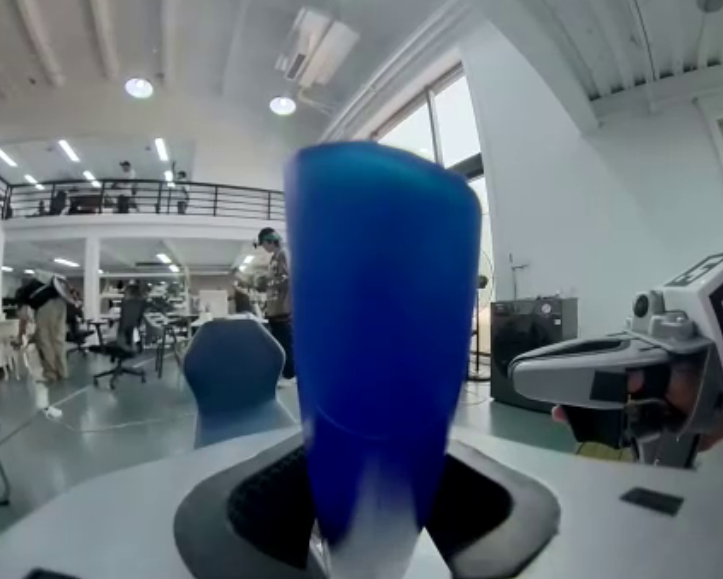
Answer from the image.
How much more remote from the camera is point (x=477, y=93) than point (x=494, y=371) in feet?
2.5ft
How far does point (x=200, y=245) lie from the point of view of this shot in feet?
19.0ft
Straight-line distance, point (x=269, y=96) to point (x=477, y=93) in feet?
16.1ft
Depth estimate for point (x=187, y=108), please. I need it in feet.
15.8ft
